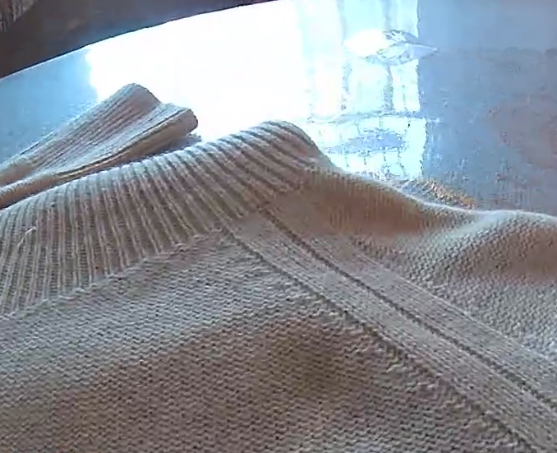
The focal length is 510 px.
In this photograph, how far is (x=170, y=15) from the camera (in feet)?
7.658

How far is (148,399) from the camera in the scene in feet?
0.436

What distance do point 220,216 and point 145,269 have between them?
0.110 ft

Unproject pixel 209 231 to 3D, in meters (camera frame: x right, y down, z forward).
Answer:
(-0.025, 0.001, 0.182)

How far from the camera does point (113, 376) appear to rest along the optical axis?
0.139 metres

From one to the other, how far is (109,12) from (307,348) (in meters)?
2.572

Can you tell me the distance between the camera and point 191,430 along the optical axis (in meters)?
0.126

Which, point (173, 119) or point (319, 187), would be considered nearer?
point (319, 187)

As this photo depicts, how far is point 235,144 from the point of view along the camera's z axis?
206 millimetres

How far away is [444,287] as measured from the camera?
15.2 centimetres

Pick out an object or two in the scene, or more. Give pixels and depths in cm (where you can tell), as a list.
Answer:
- round table (504, 89)
- cream knit sweater (299, 352): 13.9 cm

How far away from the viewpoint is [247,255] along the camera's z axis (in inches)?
6.70

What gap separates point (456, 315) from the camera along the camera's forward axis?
0.142m

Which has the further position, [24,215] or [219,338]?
[24,215]

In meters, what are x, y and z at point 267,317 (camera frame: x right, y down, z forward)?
(-0.003, 0.027, 0.147)

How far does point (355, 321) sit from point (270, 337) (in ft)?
0.082

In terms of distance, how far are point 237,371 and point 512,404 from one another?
7.6cm

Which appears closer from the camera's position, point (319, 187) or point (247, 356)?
point (247, 356)
